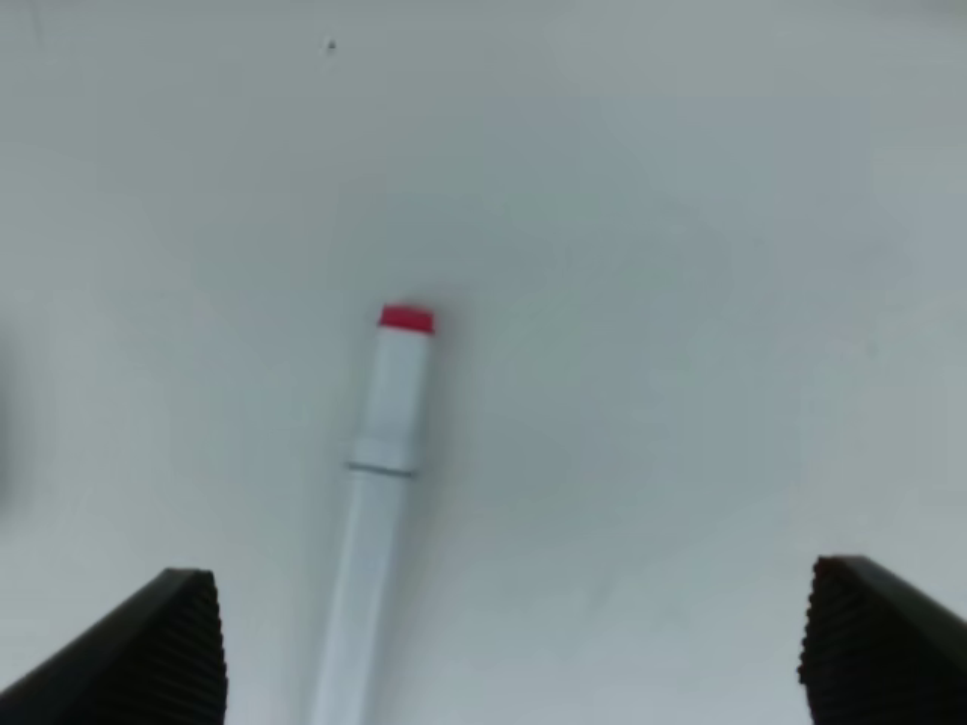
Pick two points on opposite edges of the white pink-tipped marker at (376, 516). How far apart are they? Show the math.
True span ≈ 1.2 cm
Edges: (346, 512), (400, 520)
Span in the image = sqrt((400 - 346)^2 + (520 - 512)^2) = 55 px
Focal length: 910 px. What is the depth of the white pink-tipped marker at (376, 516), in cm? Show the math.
Distance = focal length * true span / span in the image = 910 * 1.2 / 55 = 19.9 cm
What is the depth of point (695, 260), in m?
0.217
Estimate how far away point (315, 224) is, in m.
0.212
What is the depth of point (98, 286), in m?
0.208
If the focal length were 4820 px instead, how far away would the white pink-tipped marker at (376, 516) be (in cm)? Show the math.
Distance = focal length * true span / span in the image = 4820 * 1.2 / 55 = 105.2 cm
